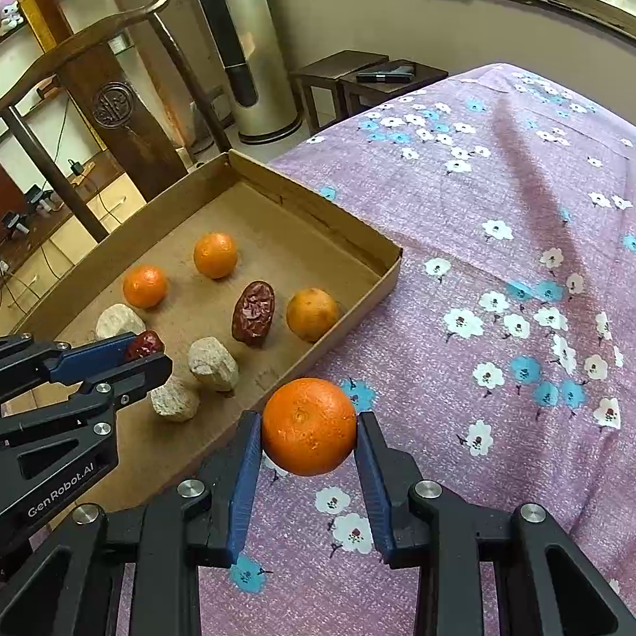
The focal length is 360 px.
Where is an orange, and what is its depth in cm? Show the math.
Position in the image: (308, 419)
Edges: (261, 426), (356, 426)
Apparent size = 356 − 261 = 95 px
Actual size ≈ 3.1 cm
Distance = focal length × actual size / apparent size = 360 × 3.1 / 95 = 11.7 cm
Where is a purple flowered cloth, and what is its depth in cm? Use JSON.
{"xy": [545, 348], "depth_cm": 20.0}
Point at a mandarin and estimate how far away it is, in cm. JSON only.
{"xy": [144, 283], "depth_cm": 25.0}
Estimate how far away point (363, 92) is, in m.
1.05
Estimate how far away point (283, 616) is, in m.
0.15
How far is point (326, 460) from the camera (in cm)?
10.7
